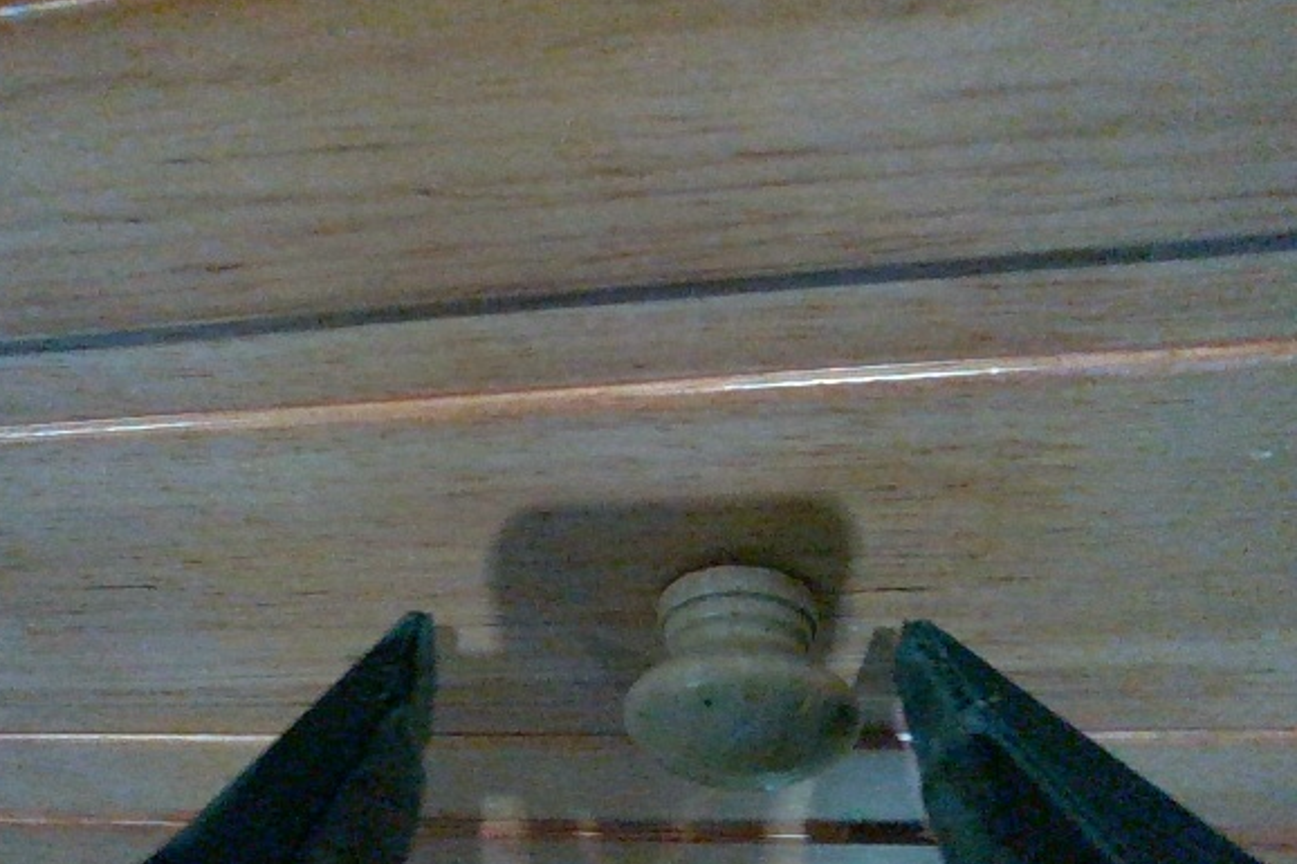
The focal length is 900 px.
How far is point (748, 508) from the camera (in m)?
0.093
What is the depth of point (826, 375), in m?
0.081
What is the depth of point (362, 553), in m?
0.104
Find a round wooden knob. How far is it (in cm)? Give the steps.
Location: (741, 685)
Opposite edges: (720, 785), (784, 570)
Size in pixels = sqrt((784 - 720)**2 + (785 - 570)**2) = 224 px
True size ~ 2.4 cm
Depth = focal length * true size / size in pixels = 900 * 2.4 / 224 = 9.6 cm
